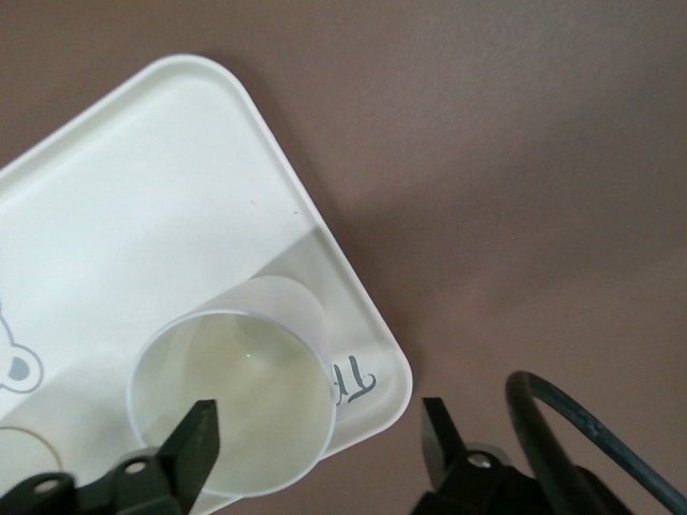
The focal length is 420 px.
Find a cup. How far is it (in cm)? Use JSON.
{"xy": [249, 351], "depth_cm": 23.1}
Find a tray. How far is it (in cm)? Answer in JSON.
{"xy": [165, 197], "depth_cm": 21.4}
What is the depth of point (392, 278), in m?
0.224
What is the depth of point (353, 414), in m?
0.238
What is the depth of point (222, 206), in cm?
21.4
